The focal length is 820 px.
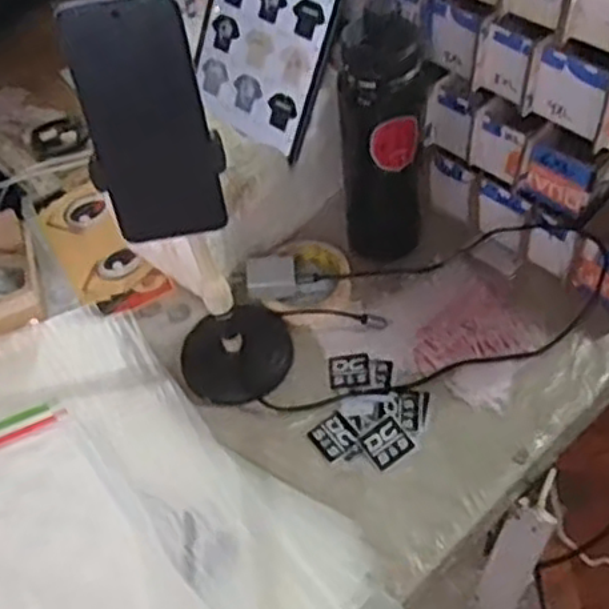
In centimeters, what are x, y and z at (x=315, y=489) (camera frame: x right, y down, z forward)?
(1.0, 16.2, 71.8)

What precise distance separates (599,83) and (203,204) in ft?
1.146

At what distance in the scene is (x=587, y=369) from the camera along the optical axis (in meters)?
0.762

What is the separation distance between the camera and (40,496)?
2.350ft

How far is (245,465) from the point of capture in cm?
73.8

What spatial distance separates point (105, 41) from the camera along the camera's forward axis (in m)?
0.518

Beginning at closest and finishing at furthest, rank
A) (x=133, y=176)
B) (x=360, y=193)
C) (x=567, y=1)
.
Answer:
(x=133, y=176) < (x=567, y=1) < (x=360, y=193)

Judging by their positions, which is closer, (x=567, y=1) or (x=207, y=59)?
(x=567, y=1)

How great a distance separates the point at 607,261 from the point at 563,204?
6.9cm

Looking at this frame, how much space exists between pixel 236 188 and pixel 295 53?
0.482 ft

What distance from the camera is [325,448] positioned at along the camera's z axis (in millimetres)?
744

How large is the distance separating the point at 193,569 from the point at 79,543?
9.9cm

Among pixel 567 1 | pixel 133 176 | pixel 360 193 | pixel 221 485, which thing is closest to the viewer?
pixel 133 176

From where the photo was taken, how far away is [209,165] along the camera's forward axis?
0.570 metres

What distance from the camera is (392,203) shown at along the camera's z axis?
827 mm

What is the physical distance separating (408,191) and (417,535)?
339mm

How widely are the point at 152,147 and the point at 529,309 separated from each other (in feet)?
1.409

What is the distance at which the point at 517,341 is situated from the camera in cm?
78.5

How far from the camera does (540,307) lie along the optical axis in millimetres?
811

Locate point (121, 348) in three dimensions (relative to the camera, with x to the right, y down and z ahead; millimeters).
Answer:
(-183, 44, 834)

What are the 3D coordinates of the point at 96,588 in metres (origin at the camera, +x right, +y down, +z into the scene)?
(-0.164, 0.225, 0.662)

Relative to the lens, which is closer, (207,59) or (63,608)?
(63,608)

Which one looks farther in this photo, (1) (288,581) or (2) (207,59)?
(2) (207,59)
